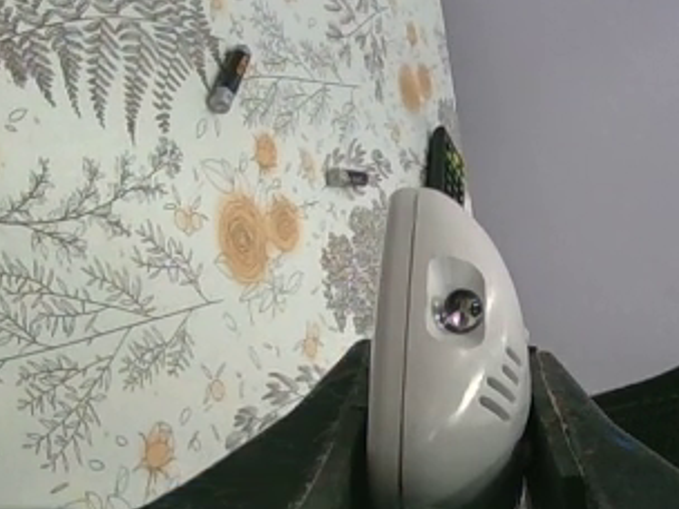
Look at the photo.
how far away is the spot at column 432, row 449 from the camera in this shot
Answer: The depth is 10.6cm.
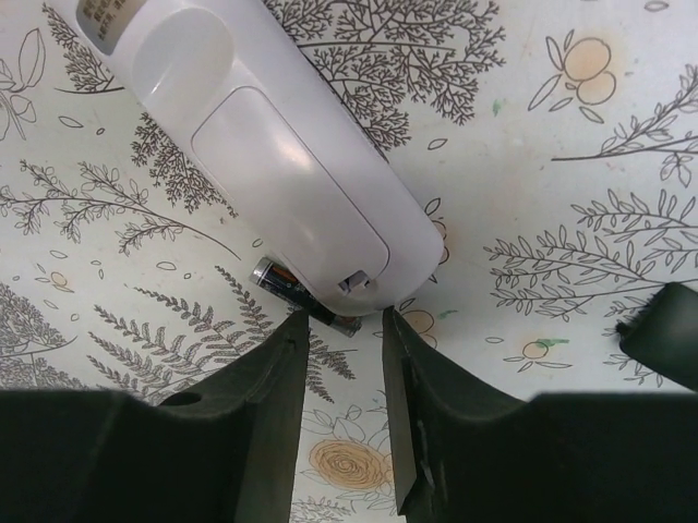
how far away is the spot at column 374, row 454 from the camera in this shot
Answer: The depth is 20.1cm.
